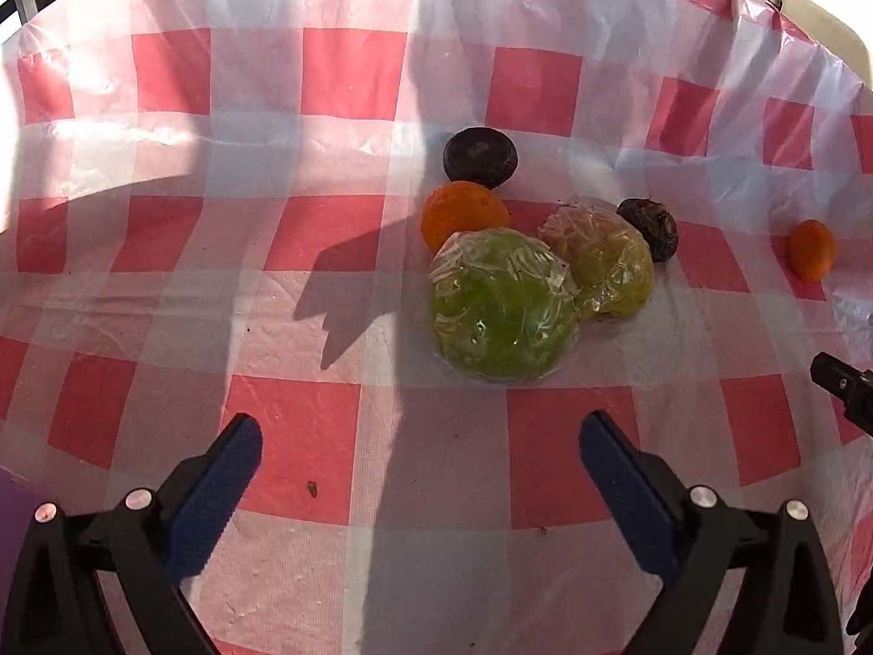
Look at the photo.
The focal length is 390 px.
<question>Check this for me: is the plastic-wrapped green fruit at x=502, y=295 wider than 3 cm? (Y/N)</question>
<answer>Y</answer>
<question>In the camera's frame, what displacement brings the plastic-wrapped green fruit at x=502, y=295 to where the orange at x=460, y=206 is? Give left/right, up/down and forward/back. Give it in centimetres.</question>
<answer>1.0 to the left / 3.8 up / 3.6 forward</answer>
